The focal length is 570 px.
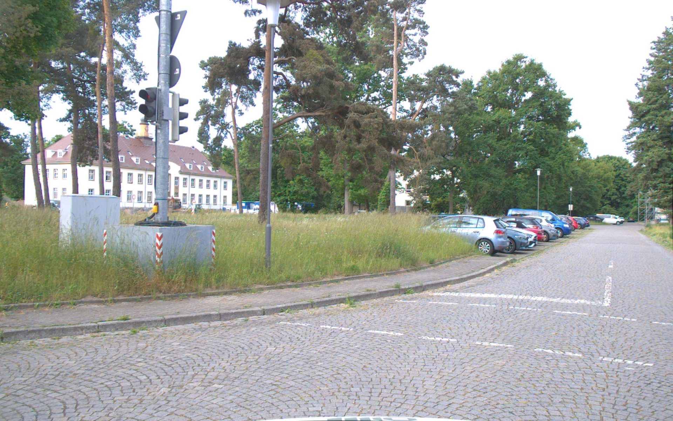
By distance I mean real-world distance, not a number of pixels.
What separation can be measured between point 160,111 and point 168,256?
2.67m

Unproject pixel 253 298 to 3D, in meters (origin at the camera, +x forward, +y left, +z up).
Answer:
(9.81, 1.54, -1.50)

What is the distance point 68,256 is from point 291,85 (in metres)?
19.8

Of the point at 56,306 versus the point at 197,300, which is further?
the point at 197,300

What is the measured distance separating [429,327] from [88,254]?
5659 millimetres

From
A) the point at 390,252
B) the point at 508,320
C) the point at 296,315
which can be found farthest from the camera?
the point at 390,252

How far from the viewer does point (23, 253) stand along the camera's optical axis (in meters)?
9.17

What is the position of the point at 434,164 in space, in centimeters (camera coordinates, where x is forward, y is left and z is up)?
(7139, -1173, 517)

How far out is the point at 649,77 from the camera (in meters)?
79.7

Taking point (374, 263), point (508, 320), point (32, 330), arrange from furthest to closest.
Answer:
1. point (374, 263)
2. point (508, 320)
3. point (32, 330)

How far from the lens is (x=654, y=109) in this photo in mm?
74600

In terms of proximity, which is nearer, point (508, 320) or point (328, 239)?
point (508, 320)

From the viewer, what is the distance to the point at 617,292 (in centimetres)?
1158

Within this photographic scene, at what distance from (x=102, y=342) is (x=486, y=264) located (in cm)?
1230

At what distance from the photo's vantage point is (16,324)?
7.50 metres

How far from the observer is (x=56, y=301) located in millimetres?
8464

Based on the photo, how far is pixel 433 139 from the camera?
72683 millimetres

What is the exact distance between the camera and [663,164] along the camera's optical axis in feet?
245

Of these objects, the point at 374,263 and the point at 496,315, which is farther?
the point at 374,263

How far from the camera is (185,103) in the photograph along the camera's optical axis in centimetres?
1080

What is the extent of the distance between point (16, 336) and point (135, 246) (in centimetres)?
278

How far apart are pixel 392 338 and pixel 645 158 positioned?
77.1m

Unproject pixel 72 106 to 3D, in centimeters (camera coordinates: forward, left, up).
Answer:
(5136, 2451, 874)
